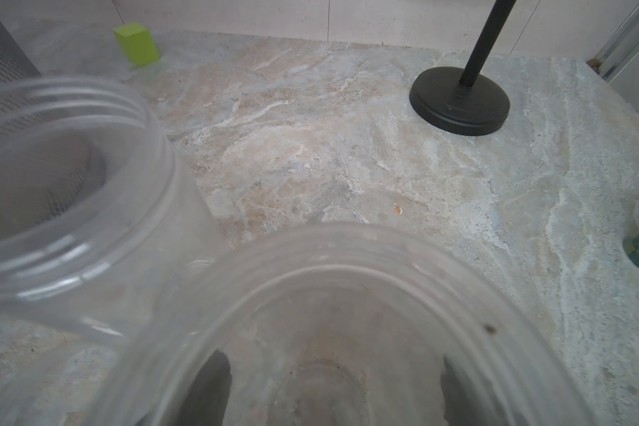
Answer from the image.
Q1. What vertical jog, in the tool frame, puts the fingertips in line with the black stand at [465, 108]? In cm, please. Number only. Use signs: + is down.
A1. -7.8

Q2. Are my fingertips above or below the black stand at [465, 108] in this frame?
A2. below

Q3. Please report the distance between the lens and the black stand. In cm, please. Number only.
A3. 26.5

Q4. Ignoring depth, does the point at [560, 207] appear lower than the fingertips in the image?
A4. no

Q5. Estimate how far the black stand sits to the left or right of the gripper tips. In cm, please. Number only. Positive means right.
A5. 14.8

